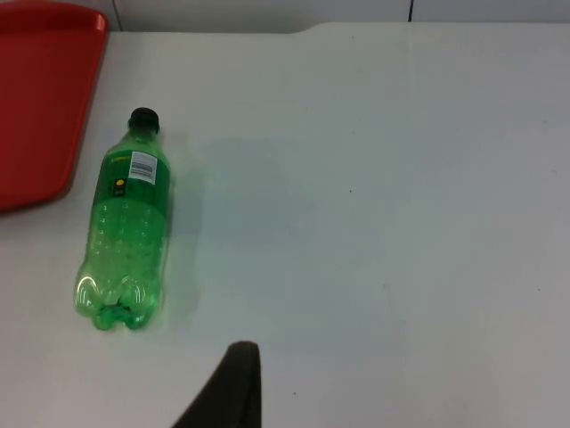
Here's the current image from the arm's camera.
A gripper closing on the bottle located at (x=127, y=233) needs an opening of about 67 mm.
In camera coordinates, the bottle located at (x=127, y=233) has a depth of 442 mm.
